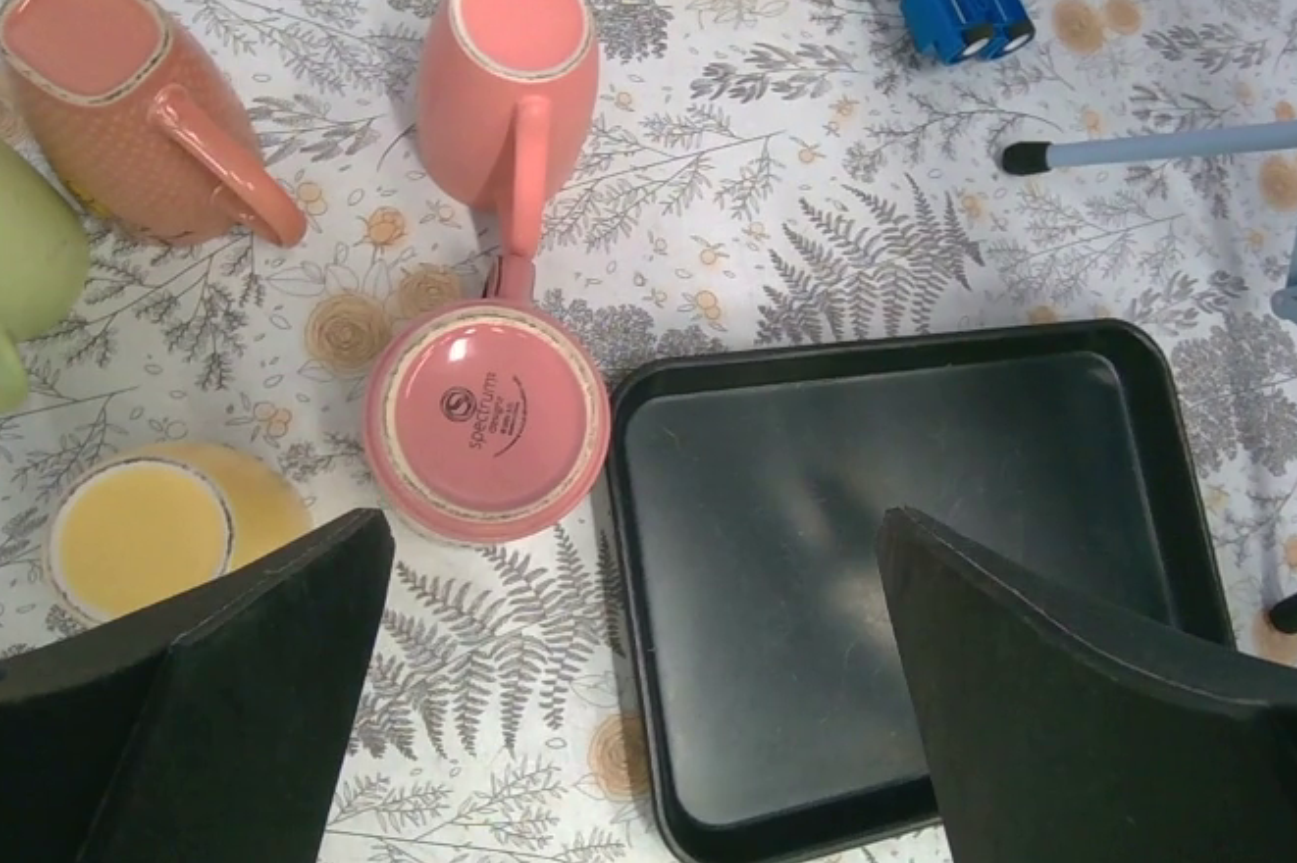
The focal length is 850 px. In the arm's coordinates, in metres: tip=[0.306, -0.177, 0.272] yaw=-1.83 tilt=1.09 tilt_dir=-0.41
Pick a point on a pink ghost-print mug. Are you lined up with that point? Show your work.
Pink ghost-print mug: at (136, 116)
Where the gripper would land, going straight down: (526, 545)
Offset right in the picture ≈ -0.142 m
Offset up in the picture ≈ 0.148 m
Picture right, in the arm's axes = (cos(yaw), sin(yaw)) = (cos(-1.83), sin(-1.83)) = (-0.256, -0.967)
Picture up, in the arm's axes = (-sin(yaw), cos(yaw)) = (0.967, -0.256)
Move = offset right × picture right + offset up × picture up = -0.142 × (-0.256, -0.967) + 0.148 × (0.967, -0.256) = (0.179, 0.099) m
Goal = tip + move = (0.306, -0.177) + (0.179, 0.099) = (0.485, -0.078) m
Distance to move = √(0.179² + 0.099²) = 0.205 m
Lined up (within 0.02 m)? 0.205 ≥ 0.02, so no
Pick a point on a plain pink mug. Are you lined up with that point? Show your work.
Plain pink mug: at (511, 61)
Where the gripper would land, going straight down: (526, 545)
Offset right in the picture ≈ -0.012 m
Offset up in the picture ≈ 0.185 m
Picture right, in the arm's axes = (cos(yaw), sin(yaw)) = (cos(-1.83), sin(-1.83)) = (-0.256, -0.967)
Picture up, in the arm's axes = (-sin(yaw), cos(yaw)) = (0.967, -0.256)
Move = offset right × picture right + offset up × picture up = -0.012 × (-0.256, -0.967) + 0.185 × (0.967, -0.256) = (0.182, -0.036) m
Goal = tip + move = (0.306, -0.177) + (0.182, -0.036) = (0.488, -0.213) m
Distance to move = √(0.182² + (-0.036)²) = 0.186 m
Lined up (within 0.02 m)? 0.186 ≥ 0.02, so no
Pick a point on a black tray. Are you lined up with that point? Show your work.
Black tray: at (1003, 428)
Where the gripper would land, going straight down: (526, 545)
Offset right in the picture ≈ 0.284 m
Offset up in the picture ≈ 0.073 m
Picture right, in the arm's axes = (cos(yaw), sin(yaw)) = (cos(-1.83), sin(-1.83)) = (-0.256, -0.967)
Picture up, in the arm's axes = (-sin(yaw), cos(yaw)) = (0.967, -0.256)
Move = offset right × picture right + offset up × picture up = 0.284 × (-0.256, -0.967) + 0.073 × (0.967, -0.256) = (-0.002, -0.293) m
Goal = tip + move = (0.306, -0.177) + (-0.002, -0.293) = (0.304, -0.470) m
Distance to move = √((-0.002)² + (-0.293)²) = 0.293 m
Lined up (within 0.02 m)? 0.293 ≥ 0.02, so no
